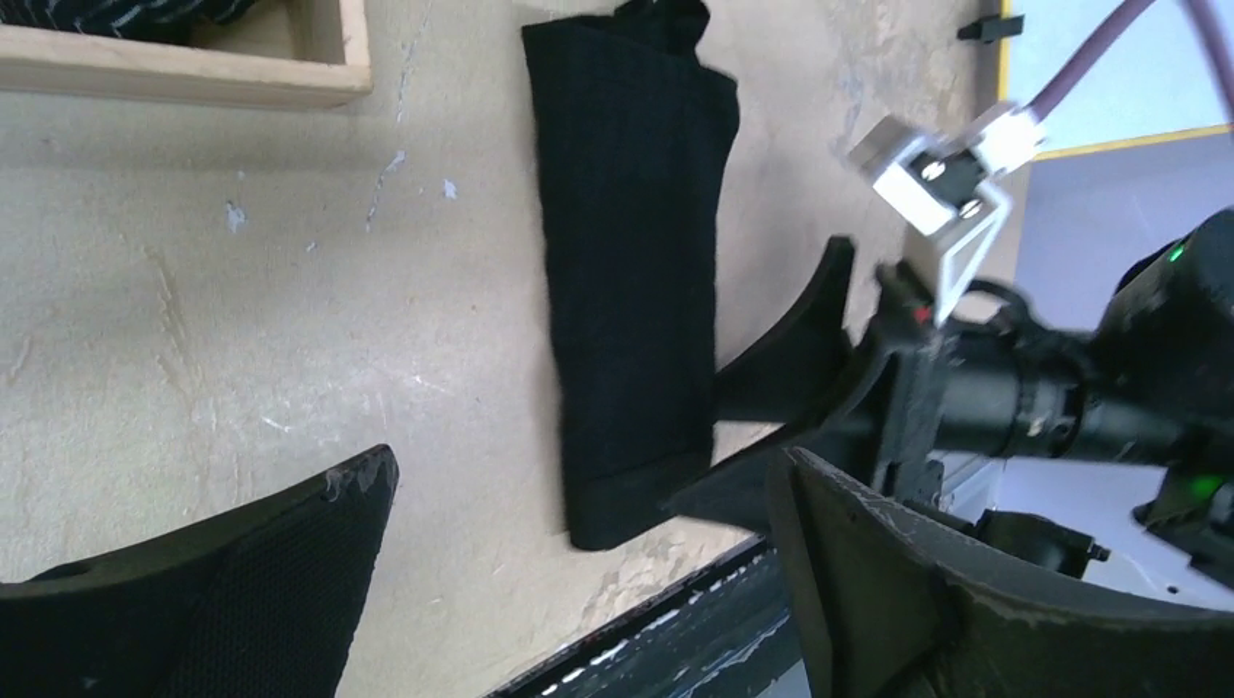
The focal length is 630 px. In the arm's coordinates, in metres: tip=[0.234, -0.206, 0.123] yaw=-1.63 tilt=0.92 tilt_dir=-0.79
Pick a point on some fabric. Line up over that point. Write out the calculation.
Fabric: pixel (636, 109)
Where the gripper would land: (401, 374)
Offset right in the picture ≈ 0.100 m
Offset up in the picture ≈ 0.103 m
Picture right, in the arm's axes = (cos(yaw), sin(yaw)) = (cos(-1.63), sin(-1.63)) = (-0.059, -0.998)
Picture up, in the arm's axes = (-sin(yaw), cos(yaw)) = (0.998, -0.059)
Move = offset right · picture right + offset up · picture up = 0.100 · (-0.059, -0.998) + 0.103 · (0.998, -0.059) = (0.097, -0.106) m
Goal = tip + move = (0.234, -0.206) + (0.097, -0.106) = (0.331, -0.312) m
Distance to move = √(0.097² + (-0.106)²) = 0.144 m
Lined up already (within 0.02 m)? 0.144 ≥ 0.02, so no
